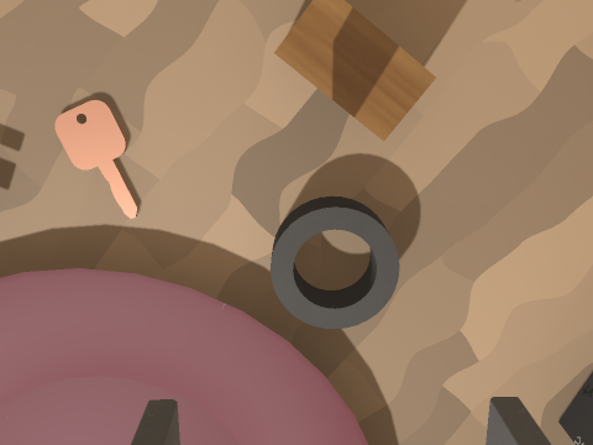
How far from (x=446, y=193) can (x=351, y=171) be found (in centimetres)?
3.9

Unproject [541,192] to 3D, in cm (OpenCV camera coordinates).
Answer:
(9.8, -1.2, 22.8)

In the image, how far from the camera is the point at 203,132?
22.2 centimetres

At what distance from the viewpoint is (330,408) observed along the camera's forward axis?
0.236 metres

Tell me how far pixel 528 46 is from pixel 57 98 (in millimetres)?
181

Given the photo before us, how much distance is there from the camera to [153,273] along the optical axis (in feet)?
0.777

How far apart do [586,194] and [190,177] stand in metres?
0.158

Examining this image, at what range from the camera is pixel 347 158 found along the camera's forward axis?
0.737ft

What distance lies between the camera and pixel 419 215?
0.756ft

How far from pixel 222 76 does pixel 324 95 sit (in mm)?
40

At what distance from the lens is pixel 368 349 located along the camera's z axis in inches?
9.68

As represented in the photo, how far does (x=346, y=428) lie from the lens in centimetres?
23.9

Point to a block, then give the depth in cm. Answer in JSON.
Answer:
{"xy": [355, 64], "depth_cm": 18.7}

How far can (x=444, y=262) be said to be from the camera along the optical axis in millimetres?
236

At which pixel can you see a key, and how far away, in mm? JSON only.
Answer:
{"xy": [98, 146], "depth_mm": 220}

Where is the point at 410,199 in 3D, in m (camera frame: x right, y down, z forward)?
(0.046, -0.009, 0.229)
